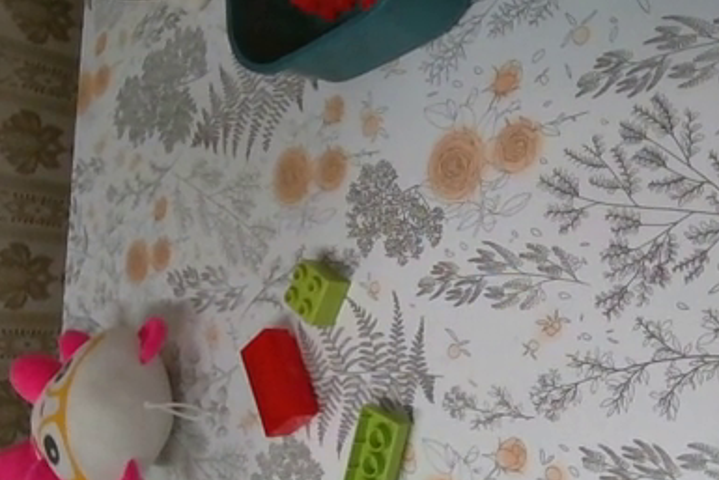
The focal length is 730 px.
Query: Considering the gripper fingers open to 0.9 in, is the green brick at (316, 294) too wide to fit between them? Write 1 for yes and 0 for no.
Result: 1
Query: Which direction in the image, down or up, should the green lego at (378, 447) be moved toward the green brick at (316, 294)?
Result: up
